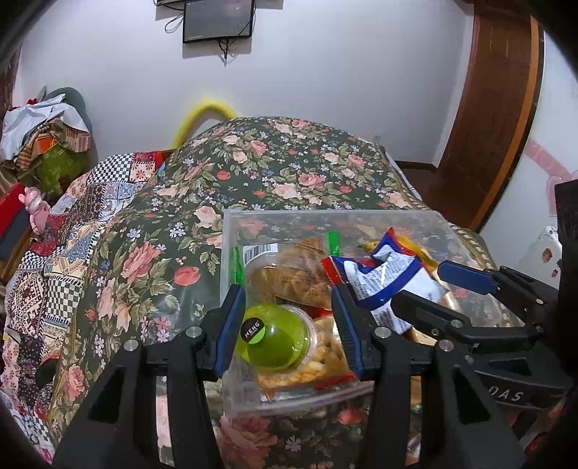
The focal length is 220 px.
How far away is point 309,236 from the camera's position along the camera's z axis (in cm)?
21.2

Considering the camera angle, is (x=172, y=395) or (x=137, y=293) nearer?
(x=172, y=395)

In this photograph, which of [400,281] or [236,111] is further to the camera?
[236,111]

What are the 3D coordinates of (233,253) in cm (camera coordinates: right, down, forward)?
(-4.3, 1.5, 16.3)

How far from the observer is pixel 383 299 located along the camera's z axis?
144 millimetres

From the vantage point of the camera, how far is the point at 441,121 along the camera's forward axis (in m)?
1.562

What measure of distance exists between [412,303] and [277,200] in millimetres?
323

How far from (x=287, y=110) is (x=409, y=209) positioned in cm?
118.8

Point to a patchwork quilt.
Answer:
[57, 252]

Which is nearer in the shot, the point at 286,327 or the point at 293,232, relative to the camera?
the point at 286,327

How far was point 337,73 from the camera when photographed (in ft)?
3.855

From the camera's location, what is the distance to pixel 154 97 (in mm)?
982

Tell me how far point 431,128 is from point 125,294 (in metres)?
2.332

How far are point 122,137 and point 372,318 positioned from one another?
1658 millimetres

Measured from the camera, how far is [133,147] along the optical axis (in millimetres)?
1148

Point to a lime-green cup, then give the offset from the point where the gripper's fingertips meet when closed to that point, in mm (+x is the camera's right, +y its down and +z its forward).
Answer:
(274,335), offset (-9, 27, -8)

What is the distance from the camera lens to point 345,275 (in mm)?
166

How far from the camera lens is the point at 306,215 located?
20.0 centimetres

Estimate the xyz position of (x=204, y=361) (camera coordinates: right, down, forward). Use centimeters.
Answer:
(-2.9, 4.3, 6.2)
